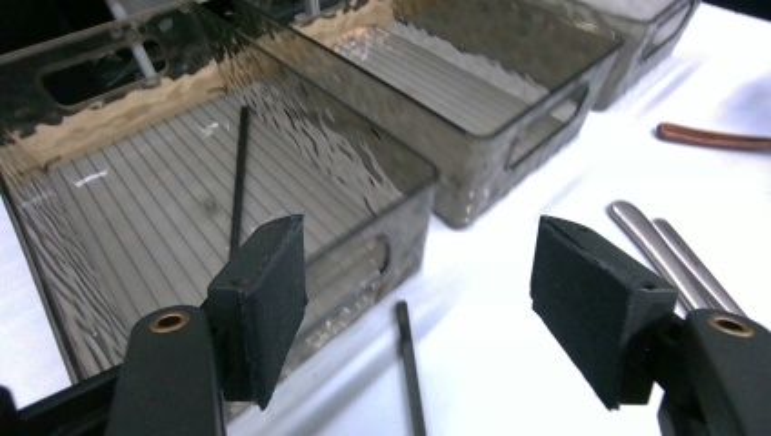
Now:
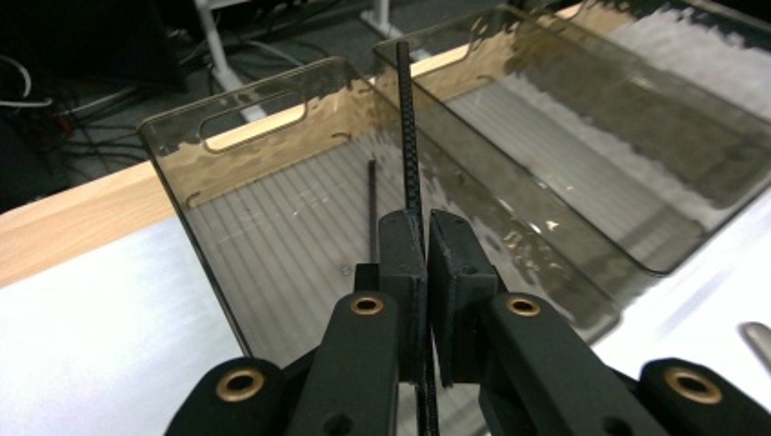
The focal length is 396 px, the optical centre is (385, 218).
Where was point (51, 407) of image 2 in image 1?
out of view
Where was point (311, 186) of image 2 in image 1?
[182, 136]
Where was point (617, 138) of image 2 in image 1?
[492, 60]
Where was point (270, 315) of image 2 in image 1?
[125, 255]
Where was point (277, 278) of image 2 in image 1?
[137, 221]
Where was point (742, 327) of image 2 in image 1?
[609, 207]
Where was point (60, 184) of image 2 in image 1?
out of view
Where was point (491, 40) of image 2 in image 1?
out of view
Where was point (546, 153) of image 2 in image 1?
[426, 82]
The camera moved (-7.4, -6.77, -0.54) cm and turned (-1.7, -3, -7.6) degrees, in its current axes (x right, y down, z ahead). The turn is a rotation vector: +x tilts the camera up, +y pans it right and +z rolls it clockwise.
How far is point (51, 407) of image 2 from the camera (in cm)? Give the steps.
Match in image 1: out of view, so can't triangulate
Depth by eye ≈ 22.0 cm
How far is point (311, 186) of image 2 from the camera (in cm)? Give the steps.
Match in image 1: (182, 136)
Lens distortion: small
Without the rotation = (182, 136) rotated by (1.7, 3, 7.6) degrees = (219, 101)
Parallax in x = 219 - 311 = -92 px
Pixels from centre = 219 - 385 = -166 px
Depth = (focal length · move right - pixels from centre · move ahead) / parallax = (396 · (-7.4) - (-166) · (-0.54)) / (-92) = (-2930.4 - 89.64) / (-92) = -3020.04 / (-92) = 32.8 cm
